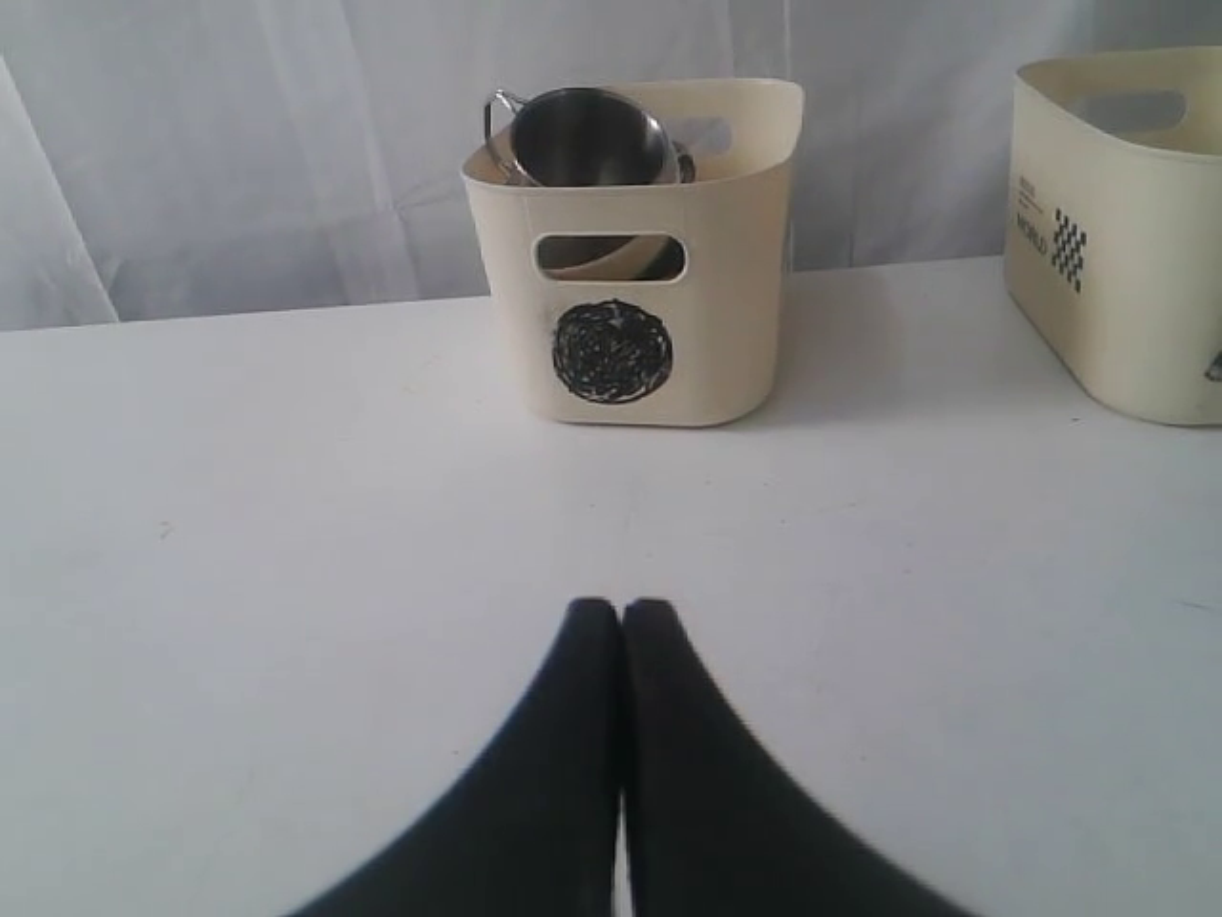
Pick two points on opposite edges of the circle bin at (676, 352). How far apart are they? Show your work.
Actual span ≈ 15.6 cm
Edge pixels: (482, 252), (781, 252)
Apparent span = 781 − 482 = 299 px
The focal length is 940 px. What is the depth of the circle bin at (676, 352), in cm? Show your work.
Depth = focal length × actual span / apparent span = 940 × 15.6 / 299 = 49.0 cm
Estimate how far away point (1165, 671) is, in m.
0.347
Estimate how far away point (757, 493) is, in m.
0.467
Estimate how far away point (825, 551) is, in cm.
42.4
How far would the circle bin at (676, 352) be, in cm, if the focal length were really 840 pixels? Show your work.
Depth = focal length × actual span / apparent span = 840 × 15.6 / 299 = 43.8 cm
